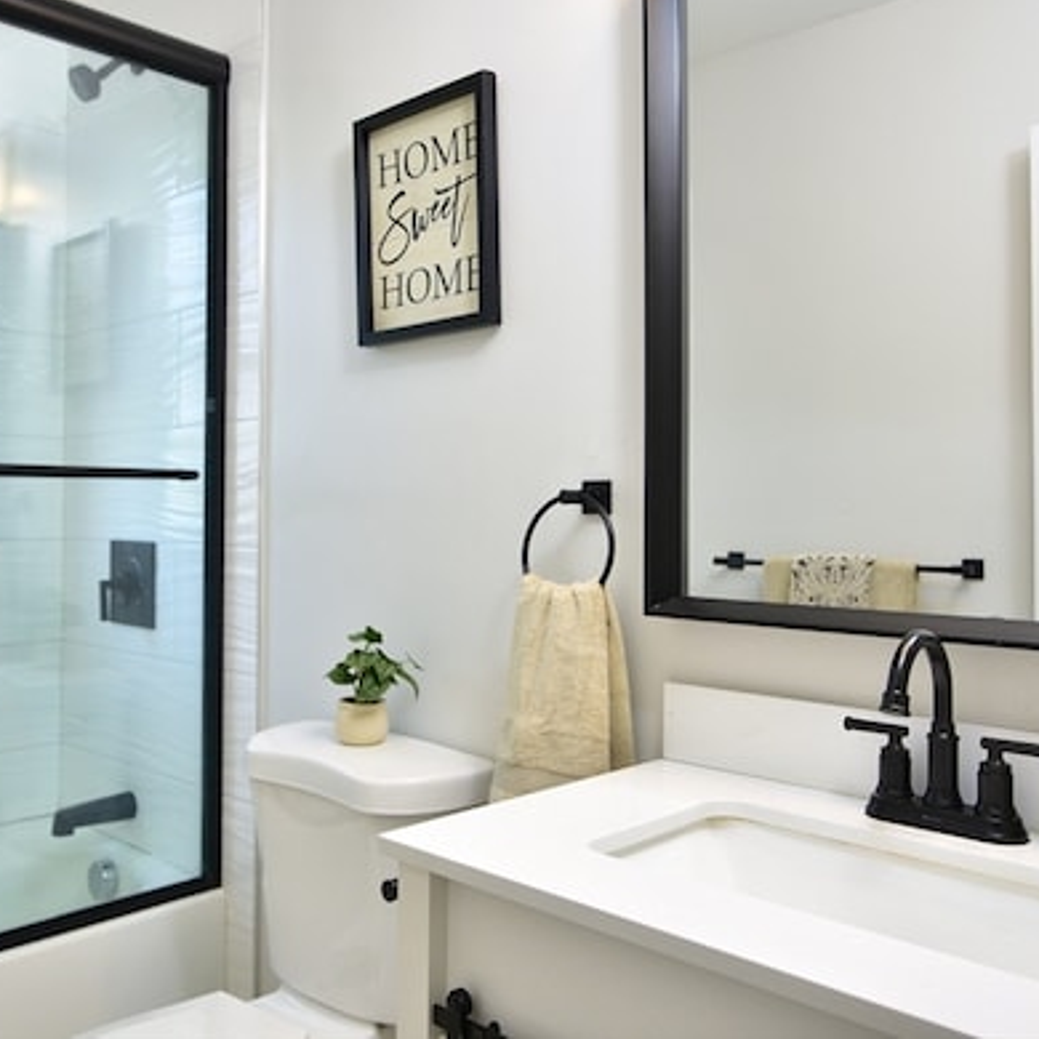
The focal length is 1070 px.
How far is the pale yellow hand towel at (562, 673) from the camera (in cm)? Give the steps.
Edge pixels: (535, 572), (504, 798)
True span ≈ 29.1 cm
Span in pixels = sqrt((535 - 504)^2 + (798 - 572)^2) = 228 px
Distance = focal length * true span / span in pixels = 1070 * 29.1 / 228 = 136.6 cm
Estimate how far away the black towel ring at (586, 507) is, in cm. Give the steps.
Edge pixels: (600, 497), (600, 586)
True span ≈ 12.0 cm
Span in pixels = 586 - 497 = 89 px
Distance = focal length * true span / span in pixels = 1070 * 12.0 / 89 = 144.3 cm
